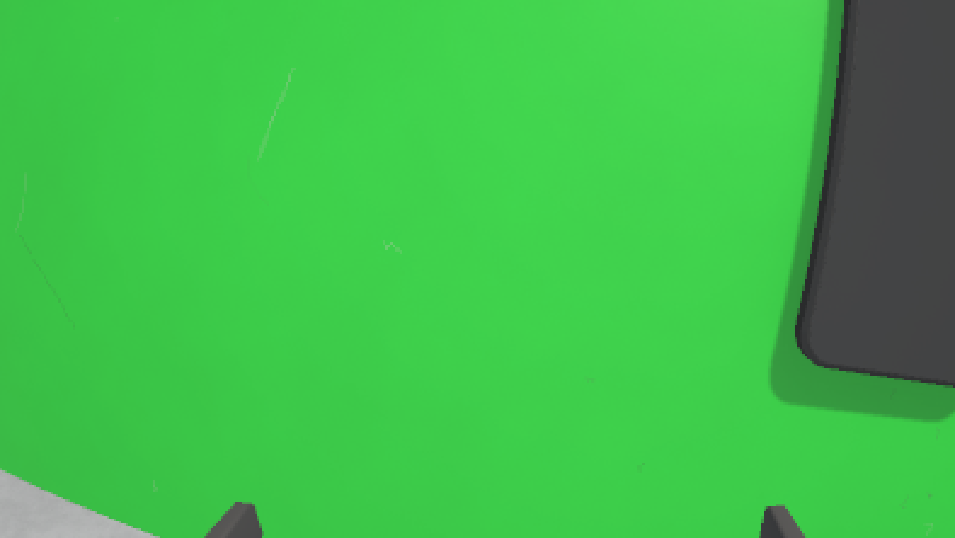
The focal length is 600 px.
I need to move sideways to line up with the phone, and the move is 10.7 cm right.
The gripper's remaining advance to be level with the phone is 7.4 cm.
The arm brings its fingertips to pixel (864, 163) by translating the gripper 8.7 cm right, 5.1 cm up and 7.4 cm forward.
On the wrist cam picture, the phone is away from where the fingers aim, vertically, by 5.9 cm up.
